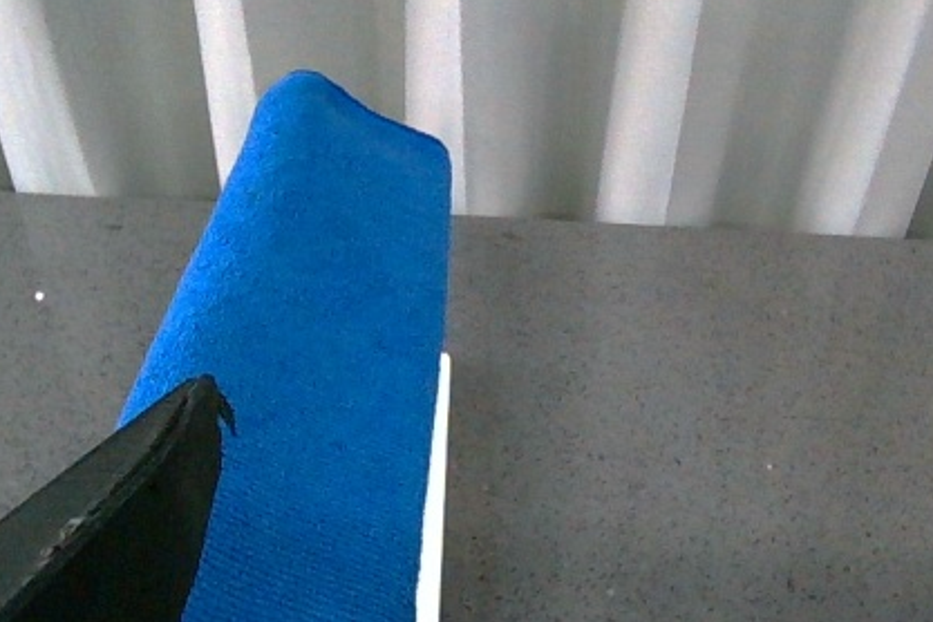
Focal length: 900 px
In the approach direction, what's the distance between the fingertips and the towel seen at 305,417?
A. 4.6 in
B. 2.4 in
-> A
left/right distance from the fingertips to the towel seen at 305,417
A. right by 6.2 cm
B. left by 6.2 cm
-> B
